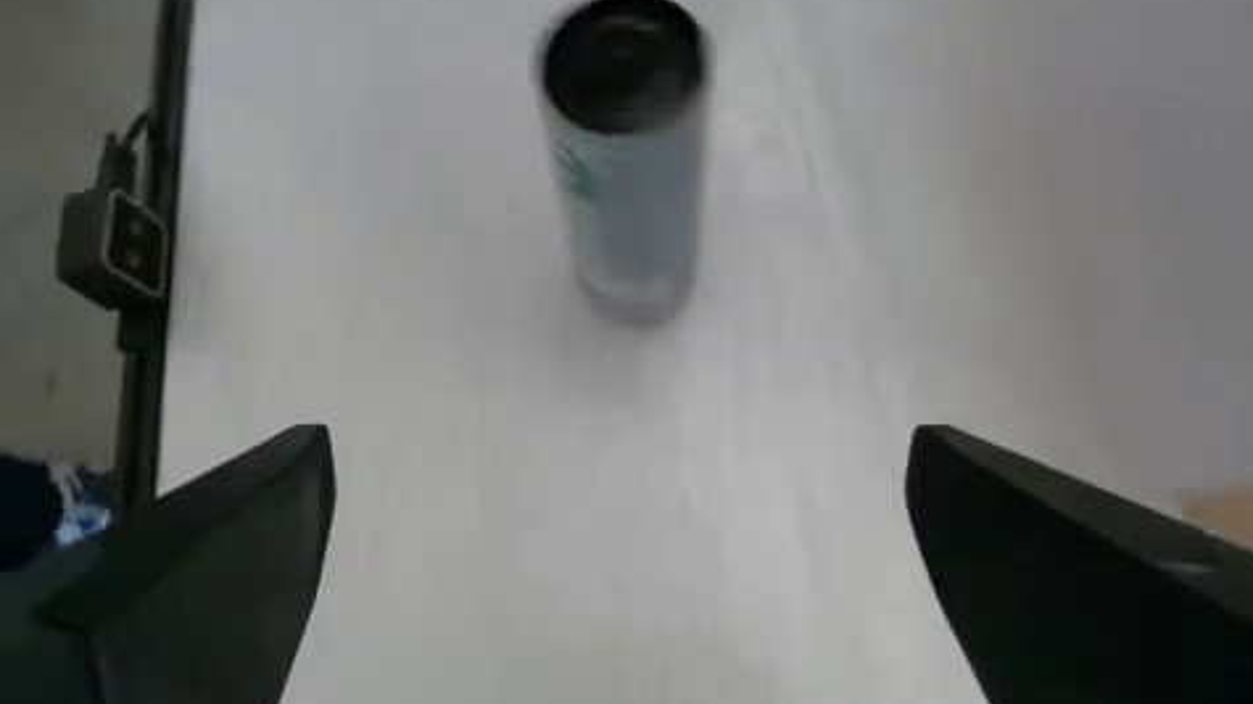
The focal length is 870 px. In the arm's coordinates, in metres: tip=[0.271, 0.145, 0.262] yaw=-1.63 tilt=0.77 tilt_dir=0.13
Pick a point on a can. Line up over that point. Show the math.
Can: pixel (623, 146)
Spot straight below the gripper: (686, 621)
Offset right in the picture: about -0.009 m
Offset up in the picture: about 0.132 m
Picture right, in the arm's axes = (cos(yaw), sin(yaw)) = (cos(-1.63), sin(-1.63)) = (-0.059, -0.998)
Picture up, in the arm's axes = (-sin(yaw), cos(yaw)) = (0.998, -0.059)
Move = offset right * picture right + offset up * picture up = -0.009 * (-0.059, -0.998) + 0.132 * (0.998, -0.059) = (0.132, 0.001) m
Target = tip + move = (0.271, 0.145) + (0.132, 0.001) = (0.403, 0.146) m
Distance to move = sqrt(0.132^2 + 0.001^2) = 0.132 m
Lined up already (within 0.02 m)? 0.132 >= 0.02, so no
